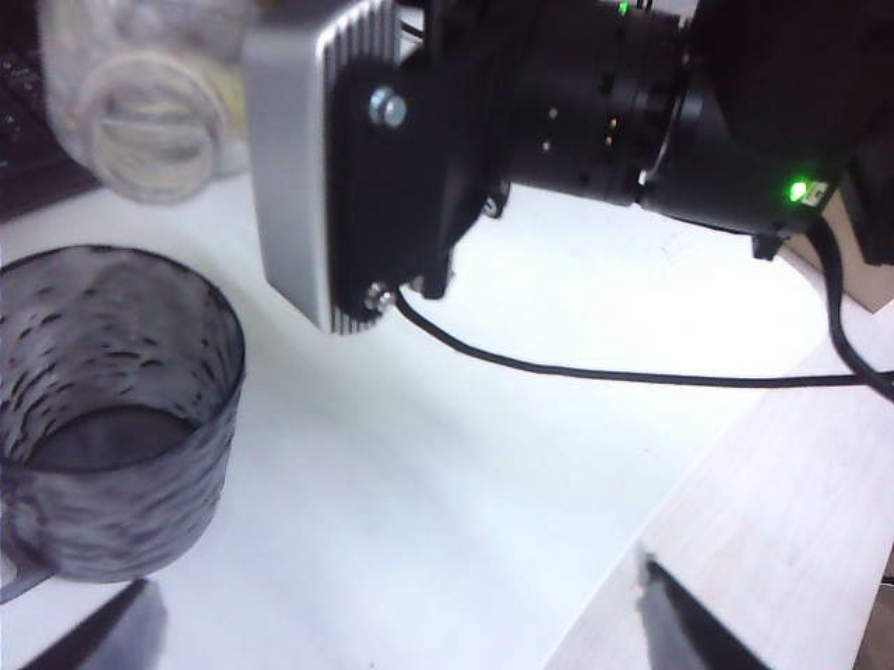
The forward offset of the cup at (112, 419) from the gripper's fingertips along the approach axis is fifteen centimetres.
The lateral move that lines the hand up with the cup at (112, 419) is thirteen centimetres left.
